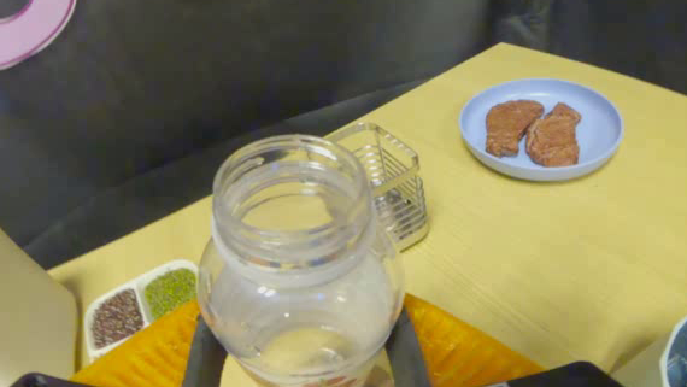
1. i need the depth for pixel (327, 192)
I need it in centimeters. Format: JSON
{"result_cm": 9.9}
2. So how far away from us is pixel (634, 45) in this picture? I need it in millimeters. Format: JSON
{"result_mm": 680}
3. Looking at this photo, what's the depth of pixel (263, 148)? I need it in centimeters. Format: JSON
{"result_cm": 9.9}
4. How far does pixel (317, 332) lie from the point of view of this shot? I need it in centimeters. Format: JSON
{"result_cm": 10.5}
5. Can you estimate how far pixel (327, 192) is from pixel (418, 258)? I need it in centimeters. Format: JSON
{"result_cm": 26.2}
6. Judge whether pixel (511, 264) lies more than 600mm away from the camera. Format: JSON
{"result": false}
